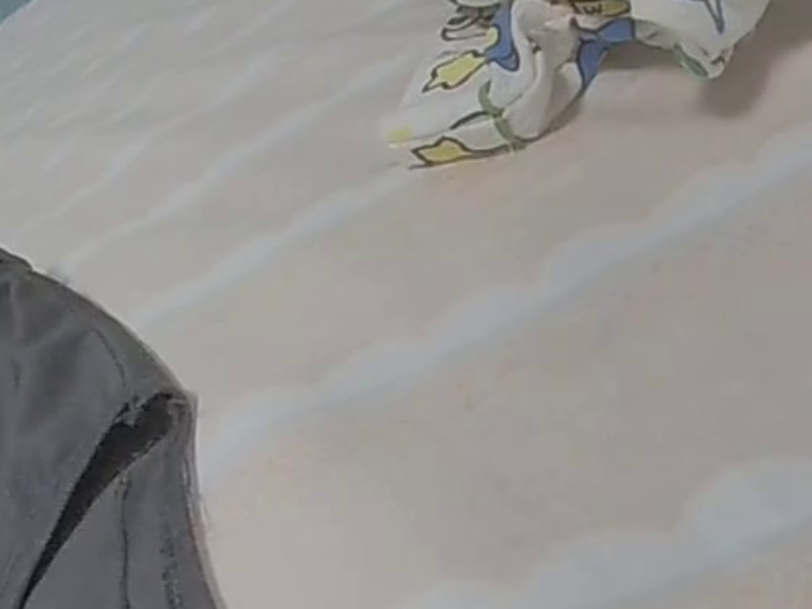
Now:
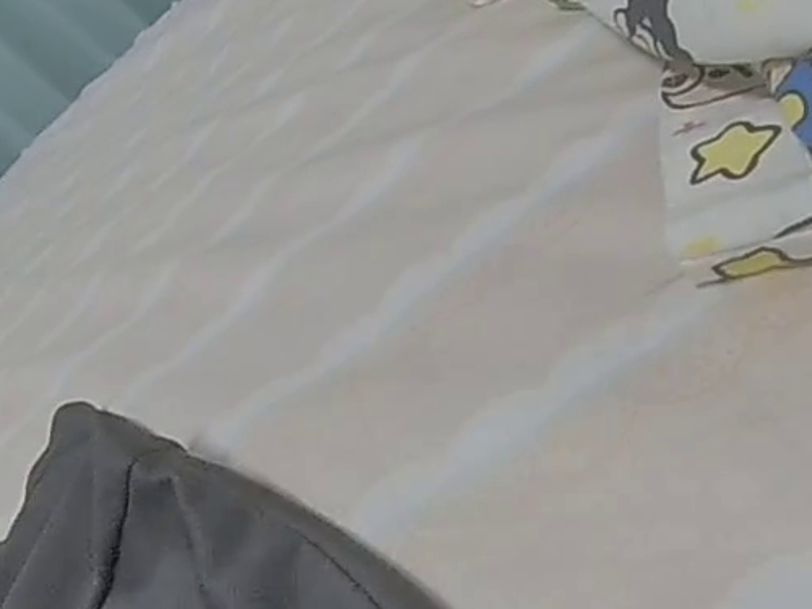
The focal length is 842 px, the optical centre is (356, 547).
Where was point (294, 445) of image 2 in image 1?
[113, 272]
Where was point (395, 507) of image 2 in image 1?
[162, 312]
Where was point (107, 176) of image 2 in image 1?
[50, 60]
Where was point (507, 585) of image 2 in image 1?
[210, 359]
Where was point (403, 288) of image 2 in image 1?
[223, 162]
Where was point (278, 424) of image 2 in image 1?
[107, 257]
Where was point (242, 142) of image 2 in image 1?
[159, 41]
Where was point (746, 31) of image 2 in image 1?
out of view
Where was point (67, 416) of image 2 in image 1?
out of view
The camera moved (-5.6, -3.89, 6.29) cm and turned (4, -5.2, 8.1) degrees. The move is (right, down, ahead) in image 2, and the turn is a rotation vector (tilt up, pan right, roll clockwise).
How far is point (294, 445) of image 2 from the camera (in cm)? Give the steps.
Match in image 1: (113, 272)
Lens distortion: too large to triangulate
Estimated depth ≈ 24.8 cm
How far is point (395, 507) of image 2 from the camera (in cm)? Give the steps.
Match in image 1: (162, 312)
Lens distortion: small
With the camera's turn undone = (162, 312) rotated by (-4, 5.2, -8.1) degrees = (217, 401)
Disparity in x = 217 - 395 = -178 px
Pixels from centre = 217 - 356 = -139 px
Depth = (focal length · move right - pixels from centre · move ahead) / disparity = (842 · (-5.6) - (-139) · 6.29) / (-178) = (-4715.2 - (-874.31)) / (-178) = -3840.89 / (-178) = 21.6 cm
